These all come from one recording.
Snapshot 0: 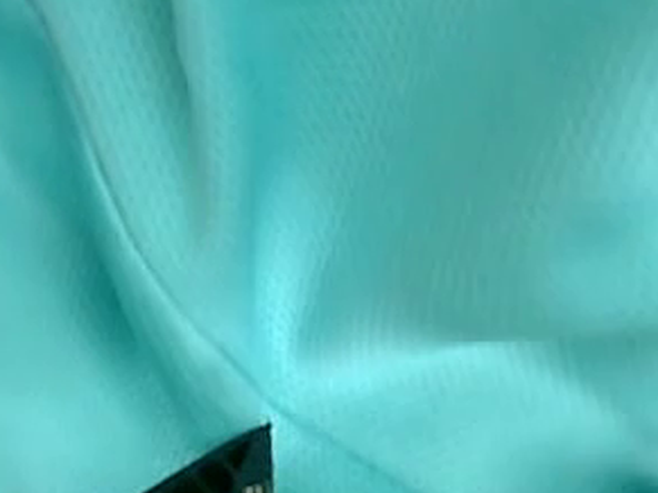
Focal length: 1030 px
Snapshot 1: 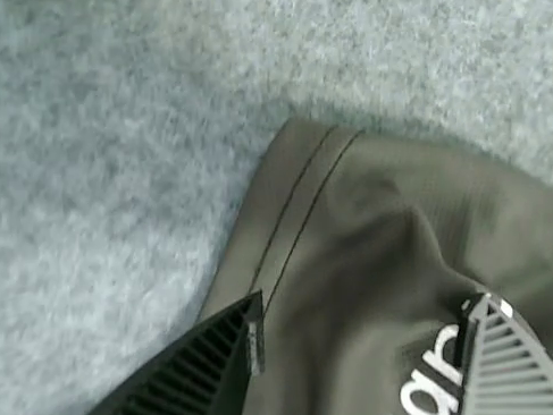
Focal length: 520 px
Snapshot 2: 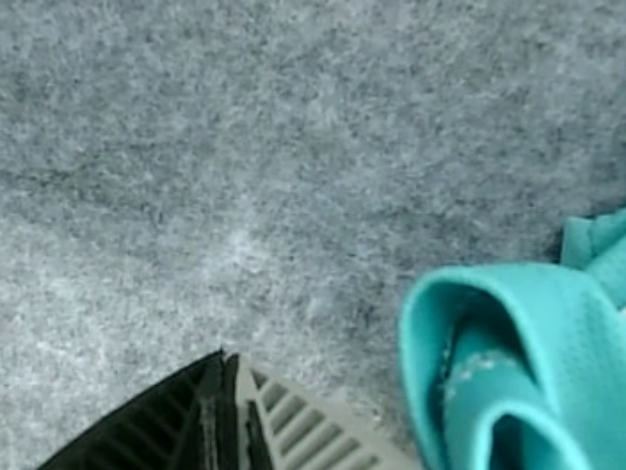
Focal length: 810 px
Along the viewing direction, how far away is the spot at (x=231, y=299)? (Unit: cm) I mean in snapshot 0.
12
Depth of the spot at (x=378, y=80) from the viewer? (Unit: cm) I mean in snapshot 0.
11
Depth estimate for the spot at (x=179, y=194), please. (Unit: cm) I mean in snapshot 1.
15
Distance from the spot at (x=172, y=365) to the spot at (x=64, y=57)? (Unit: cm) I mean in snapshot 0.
4
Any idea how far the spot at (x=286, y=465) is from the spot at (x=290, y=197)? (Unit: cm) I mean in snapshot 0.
4
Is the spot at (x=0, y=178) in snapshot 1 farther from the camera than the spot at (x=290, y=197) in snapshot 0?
yep
